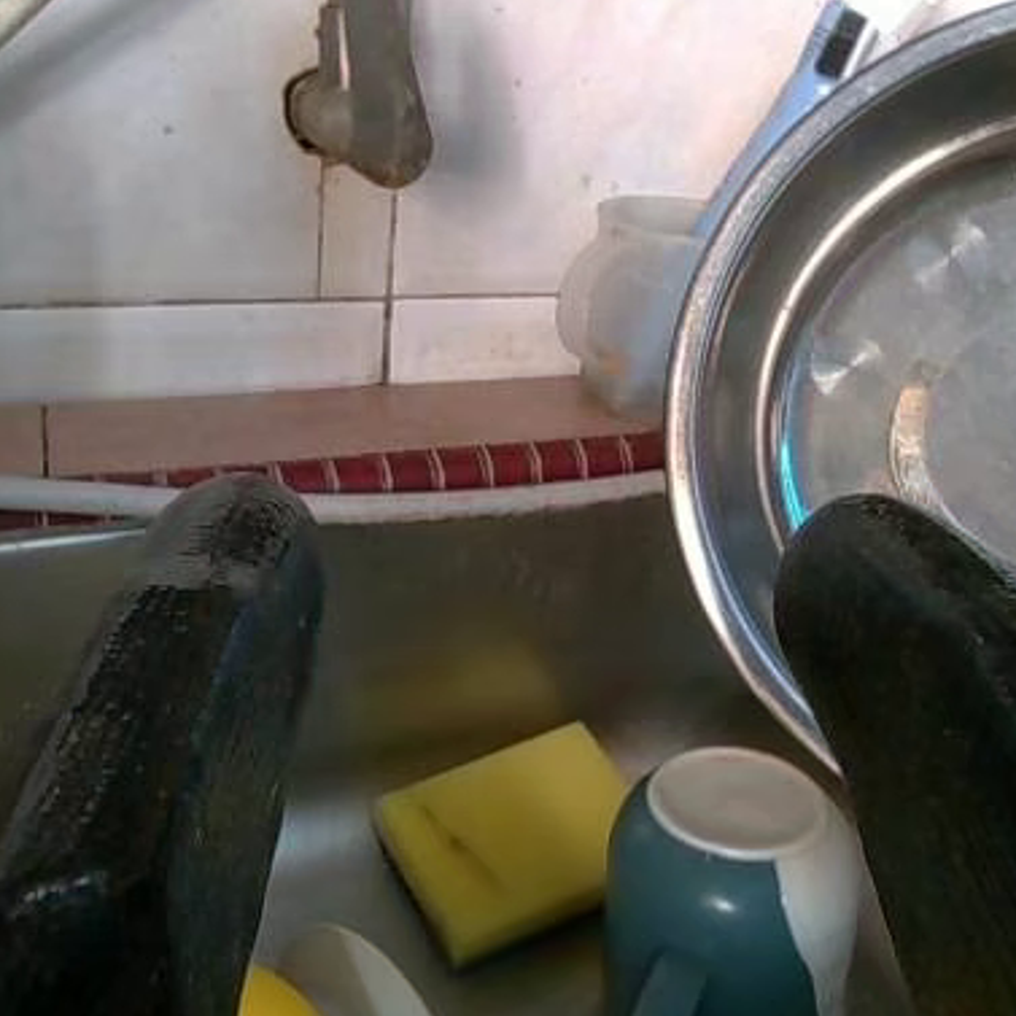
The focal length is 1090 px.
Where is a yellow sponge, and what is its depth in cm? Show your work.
Position in the image: (497, 839)
Edges: (479, 759), (551, 922)
Span in pixels = sqrt((551 - 479)^2 + (922 - 759)^2) = 178 px
Real span ≈ 6.9 cm
Depth = focal length * real span / span in pixels = 1090 * 6.9 / 178 = 42.3 cm
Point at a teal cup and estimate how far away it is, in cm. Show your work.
Position in the image: (734, 871)
Edges: (604, 925), (855, 931)
Span in pixels = sqrt((855 - 604)^2 + (931 - 925)^2) = 251 px
Real span ≈ 7.4 cm
Depth = focal length * real span / span in pixels = 1090 * 7.4 / 251 = 32.1 cm
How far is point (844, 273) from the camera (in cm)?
21.1
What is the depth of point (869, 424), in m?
0.210
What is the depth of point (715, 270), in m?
0.202
